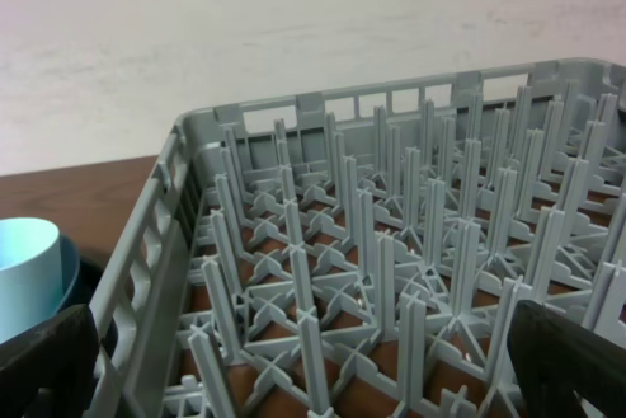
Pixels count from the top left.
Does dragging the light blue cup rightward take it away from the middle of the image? No.
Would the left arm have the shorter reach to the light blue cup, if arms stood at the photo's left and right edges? Yes.
